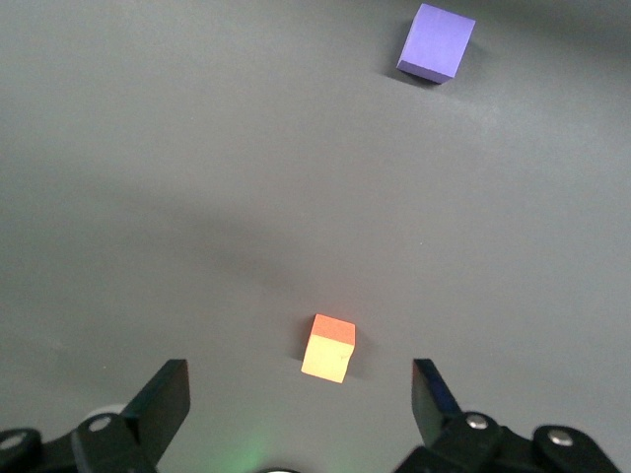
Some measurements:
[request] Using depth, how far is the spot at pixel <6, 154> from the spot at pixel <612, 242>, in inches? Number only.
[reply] 33.7
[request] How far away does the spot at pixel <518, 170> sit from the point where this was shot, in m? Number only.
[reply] 0.492
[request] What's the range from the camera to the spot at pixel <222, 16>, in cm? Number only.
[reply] 47.7
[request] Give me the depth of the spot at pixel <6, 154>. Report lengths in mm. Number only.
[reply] 548
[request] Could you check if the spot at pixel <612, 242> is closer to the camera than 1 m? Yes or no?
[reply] yes
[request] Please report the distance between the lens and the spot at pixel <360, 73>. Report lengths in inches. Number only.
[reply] 18.9
